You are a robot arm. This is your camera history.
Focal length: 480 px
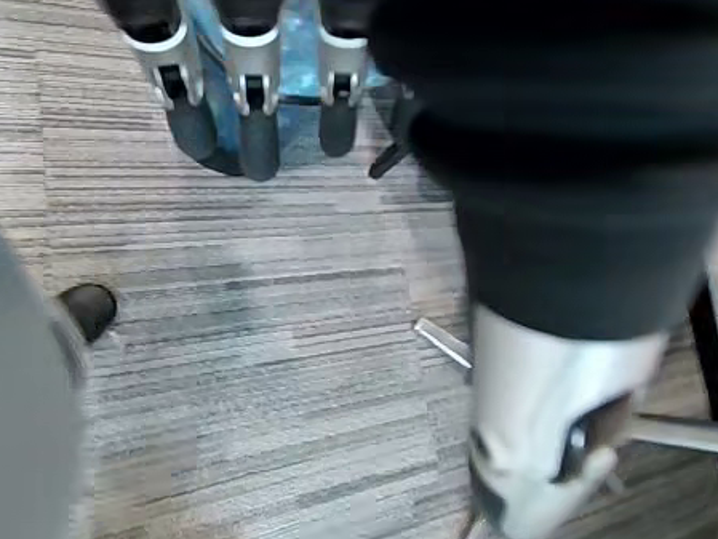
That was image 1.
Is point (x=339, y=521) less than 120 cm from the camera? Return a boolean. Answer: true
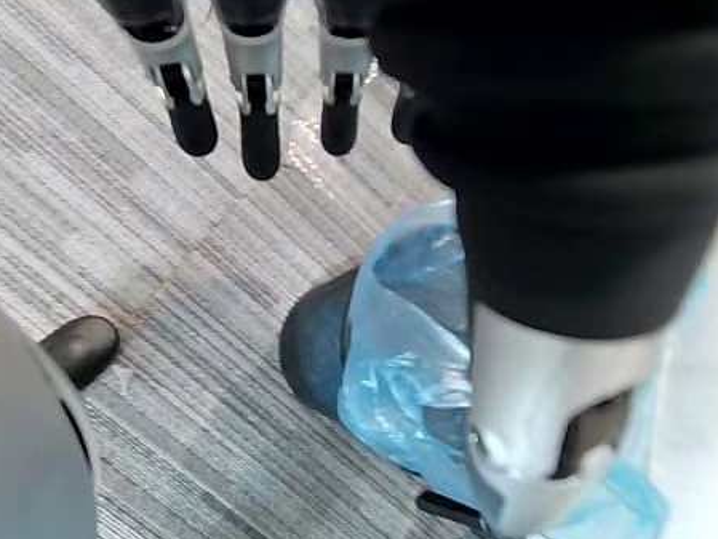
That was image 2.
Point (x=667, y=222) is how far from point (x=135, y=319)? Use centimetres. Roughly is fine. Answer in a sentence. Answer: My estimate is 56 cm.
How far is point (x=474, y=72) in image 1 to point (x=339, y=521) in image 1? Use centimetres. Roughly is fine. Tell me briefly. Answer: Straight line: 66 cm.
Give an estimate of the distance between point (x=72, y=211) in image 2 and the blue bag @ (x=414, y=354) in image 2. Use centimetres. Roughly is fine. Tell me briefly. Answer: 43 cm
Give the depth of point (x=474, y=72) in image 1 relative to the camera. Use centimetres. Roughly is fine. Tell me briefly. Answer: Depth: 5 cm.
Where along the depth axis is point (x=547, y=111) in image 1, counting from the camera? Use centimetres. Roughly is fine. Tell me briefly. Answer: Looks like 5 cm.
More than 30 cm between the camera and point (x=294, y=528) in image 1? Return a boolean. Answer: true
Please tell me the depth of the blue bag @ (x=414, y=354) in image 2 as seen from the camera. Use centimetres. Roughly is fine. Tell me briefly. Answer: Estimated at 29 cm.
